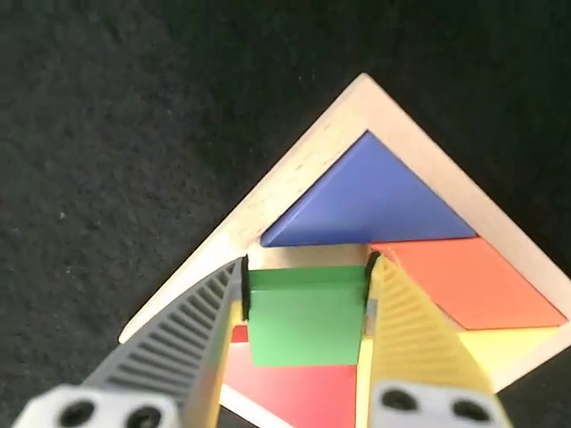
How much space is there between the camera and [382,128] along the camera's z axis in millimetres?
111

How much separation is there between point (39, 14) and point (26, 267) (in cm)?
8.2

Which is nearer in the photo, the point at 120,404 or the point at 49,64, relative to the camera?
the point at 120,404

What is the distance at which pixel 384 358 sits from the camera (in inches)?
3.33

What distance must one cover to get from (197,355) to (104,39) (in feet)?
0.28

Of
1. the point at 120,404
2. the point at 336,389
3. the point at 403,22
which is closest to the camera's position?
the point at 120,404

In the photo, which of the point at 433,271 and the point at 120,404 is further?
the point at 433,271

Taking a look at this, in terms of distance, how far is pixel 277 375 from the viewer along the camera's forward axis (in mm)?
148

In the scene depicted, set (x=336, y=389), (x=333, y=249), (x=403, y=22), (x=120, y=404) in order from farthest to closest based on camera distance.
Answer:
1. (x=336, y=389)
2. (x=333, y=249)
3. (x=403, y=22)
4. (x=120, y=404)

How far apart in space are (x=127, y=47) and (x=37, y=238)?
0.232 ft

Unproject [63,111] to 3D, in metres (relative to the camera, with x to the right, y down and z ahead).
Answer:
(-0.061, -0.028, 0.118)

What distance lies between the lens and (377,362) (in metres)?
0.08

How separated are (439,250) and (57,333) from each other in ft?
0.45

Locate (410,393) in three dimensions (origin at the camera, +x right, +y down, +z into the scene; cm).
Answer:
(2.4, 3.4, 7.4)

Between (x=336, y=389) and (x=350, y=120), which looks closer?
(x=350, y=120)

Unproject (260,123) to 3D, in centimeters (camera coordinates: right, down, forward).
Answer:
(-0.5, -2.5, 11.7)

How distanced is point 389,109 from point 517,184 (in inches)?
1.91

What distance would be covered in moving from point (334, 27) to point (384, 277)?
2.68 inches

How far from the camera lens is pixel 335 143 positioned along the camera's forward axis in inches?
4.47

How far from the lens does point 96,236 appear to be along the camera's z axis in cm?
13.5

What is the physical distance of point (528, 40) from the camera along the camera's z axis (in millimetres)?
106

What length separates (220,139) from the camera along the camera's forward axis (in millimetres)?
120

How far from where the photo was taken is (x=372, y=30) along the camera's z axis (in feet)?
0.35
